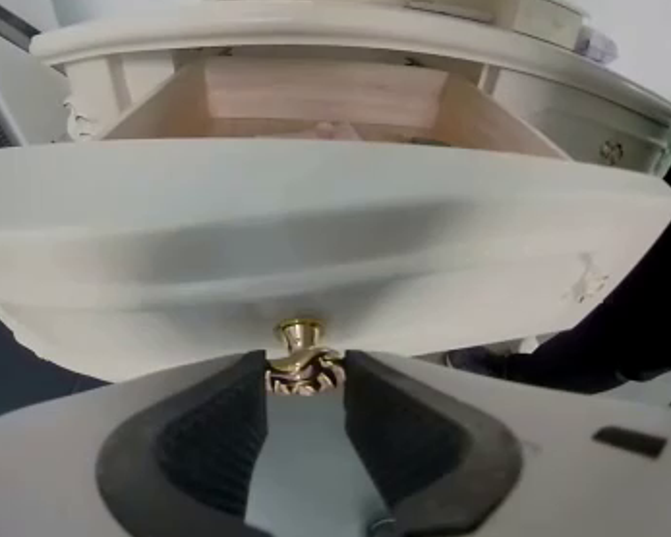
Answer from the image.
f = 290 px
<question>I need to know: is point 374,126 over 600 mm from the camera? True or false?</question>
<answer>false</answer>
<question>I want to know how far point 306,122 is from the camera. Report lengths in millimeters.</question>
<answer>309</answer>
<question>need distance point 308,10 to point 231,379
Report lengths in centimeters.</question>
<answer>25.3</answer>
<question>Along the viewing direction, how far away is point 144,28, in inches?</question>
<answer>6.3</answer>
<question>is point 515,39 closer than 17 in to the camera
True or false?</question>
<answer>true</answer>
